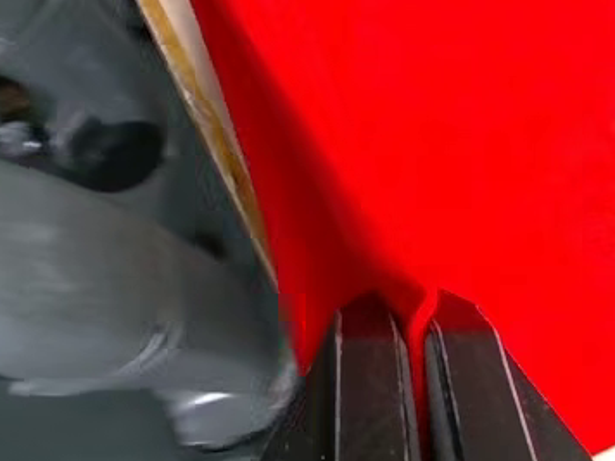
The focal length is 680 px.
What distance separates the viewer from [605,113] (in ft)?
0.370

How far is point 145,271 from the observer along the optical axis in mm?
385

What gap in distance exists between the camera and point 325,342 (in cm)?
7.7

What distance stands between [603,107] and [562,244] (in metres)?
0.025

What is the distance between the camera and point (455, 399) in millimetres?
67

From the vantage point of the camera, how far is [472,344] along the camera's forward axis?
7.4 centimetres

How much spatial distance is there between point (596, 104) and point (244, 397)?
0.473 meters

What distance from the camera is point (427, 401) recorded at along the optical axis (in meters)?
0.071

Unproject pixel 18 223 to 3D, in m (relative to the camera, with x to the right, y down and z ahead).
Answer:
(-0.133, -0.003, 0.324)

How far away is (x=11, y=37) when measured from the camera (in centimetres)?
50.7

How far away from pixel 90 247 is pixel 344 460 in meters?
0.315

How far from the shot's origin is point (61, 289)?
0.334 m

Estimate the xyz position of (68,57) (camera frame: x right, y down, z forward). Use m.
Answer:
(-0.187, -0.136, 0.549)

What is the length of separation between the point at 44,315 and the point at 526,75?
0.912 ft

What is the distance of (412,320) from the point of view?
0.079 meters

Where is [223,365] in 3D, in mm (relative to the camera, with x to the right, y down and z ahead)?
(-57, 92, 473)

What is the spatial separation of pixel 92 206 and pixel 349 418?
330mm

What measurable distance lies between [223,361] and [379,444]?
417 mm

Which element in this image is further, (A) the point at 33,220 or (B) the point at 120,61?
(B) the point at 120,61
